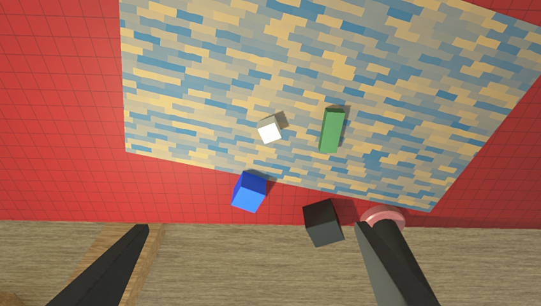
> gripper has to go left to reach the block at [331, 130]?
no
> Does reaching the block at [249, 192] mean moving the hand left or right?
left
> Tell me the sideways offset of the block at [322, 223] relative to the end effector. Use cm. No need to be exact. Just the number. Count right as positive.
11
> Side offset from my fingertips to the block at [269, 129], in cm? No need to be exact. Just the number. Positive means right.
1
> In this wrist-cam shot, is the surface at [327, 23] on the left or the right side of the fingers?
right
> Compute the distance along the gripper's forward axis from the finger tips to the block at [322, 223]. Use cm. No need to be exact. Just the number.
27
